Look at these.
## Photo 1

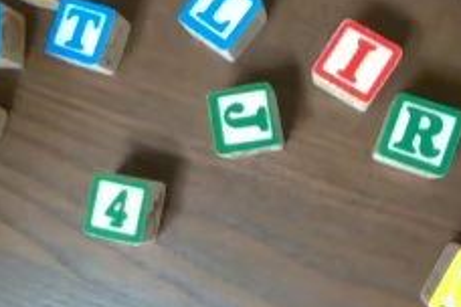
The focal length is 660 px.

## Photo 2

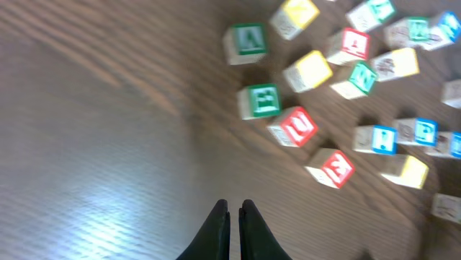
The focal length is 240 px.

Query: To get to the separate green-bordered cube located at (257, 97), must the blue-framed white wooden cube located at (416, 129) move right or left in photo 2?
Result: left
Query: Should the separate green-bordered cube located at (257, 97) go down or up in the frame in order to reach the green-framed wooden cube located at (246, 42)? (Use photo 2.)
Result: up
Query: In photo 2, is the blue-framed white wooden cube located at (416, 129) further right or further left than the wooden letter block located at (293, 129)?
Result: right
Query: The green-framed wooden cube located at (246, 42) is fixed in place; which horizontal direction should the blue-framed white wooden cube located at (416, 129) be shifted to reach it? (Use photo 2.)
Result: left
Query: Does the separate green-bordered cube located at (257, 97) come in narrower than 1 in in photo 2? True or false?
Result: False.
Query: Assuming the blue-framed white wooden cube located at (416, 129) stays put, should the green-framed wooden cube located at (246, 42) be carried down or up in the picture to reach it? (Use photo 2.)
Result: down
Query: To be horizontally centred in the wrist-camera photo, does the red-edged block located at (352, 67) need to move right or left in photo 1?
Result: left
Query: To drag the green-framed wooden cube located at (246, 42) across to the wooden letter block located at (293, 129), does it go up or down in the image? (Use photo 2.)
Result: down
